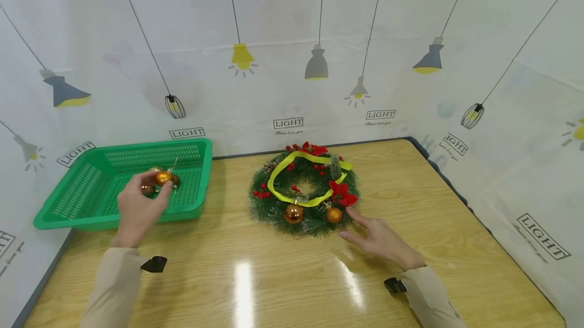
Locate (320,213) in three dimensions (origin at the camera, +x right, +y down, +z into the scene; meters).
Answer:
(0.067, 0.127, 0.530)

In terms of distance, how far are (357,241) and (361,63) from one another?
49.3 centimetres

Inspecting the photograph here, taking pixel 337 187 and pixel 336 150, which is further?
pixel 336 150

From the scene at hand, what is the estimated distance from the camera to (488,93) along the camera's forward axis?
507 millimetres

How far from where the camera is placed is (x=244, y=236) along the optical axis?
0.549 meters

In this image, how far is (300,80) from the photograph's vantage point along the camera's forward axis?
613 millimetres

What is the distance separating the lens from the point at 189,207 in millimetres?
501

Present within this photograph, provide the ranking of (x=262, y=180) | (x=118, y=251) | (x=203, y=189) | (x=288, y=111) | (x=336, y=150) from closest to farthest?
(x=118, y=251), (x=203, y=189), (x=262, y=180), (x=288, y=111), (x=336, y=150)

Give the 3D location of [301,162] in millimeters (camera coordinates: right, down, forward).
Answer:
(31, -6, 677)

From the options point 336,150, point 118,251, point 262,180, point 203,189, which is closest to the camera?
point 118,251

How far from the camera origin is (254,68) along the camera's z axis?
22.20 inches

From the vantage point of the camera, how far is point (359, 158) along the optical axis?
0.722m

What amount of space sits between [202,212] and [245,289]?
24.1cm

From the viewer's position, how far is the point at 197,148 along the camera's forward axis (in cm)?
66.9

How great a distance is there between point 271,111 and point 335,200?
333 millimetres

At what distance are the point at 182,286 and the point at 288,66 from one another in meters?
0.604

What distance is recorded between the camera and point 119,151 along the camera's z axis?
656mm

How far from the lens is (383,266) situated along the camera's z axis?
498 mm

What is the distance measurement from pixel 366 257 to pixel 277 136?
44.1 cm

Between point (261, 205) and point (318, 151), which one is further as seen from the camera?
point (318, 151)

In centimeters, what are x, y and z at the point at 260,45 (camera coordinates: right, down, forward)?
(-7.1, -30.7, 53.0)

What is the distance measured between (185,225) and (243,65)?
0.462 m

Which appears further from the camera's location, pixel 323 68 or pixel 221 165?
pixel 221 165
